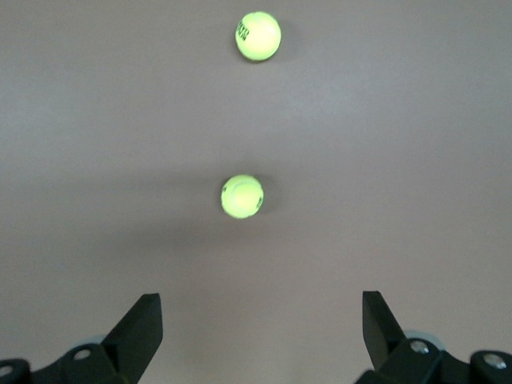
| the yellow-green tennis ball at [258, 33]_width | 7 centimetres |
